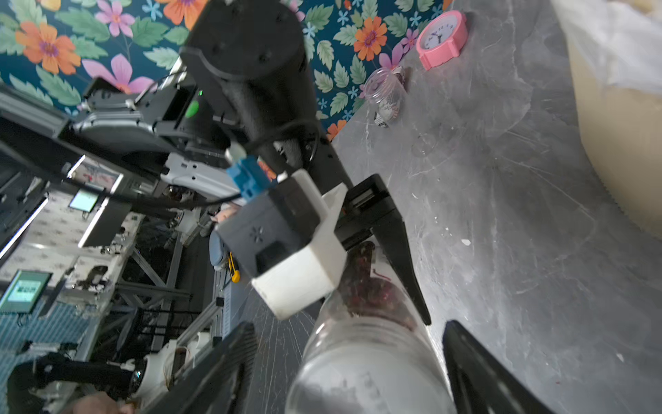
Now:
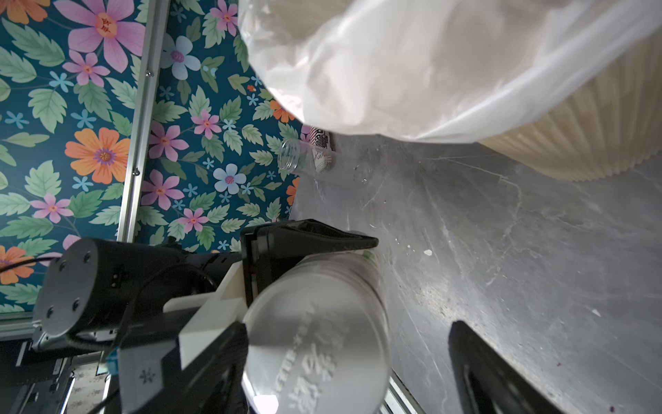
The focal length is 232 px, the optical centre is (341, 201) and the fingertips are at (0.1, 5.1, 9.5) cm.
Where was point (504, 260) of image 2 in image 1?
[546, 280]
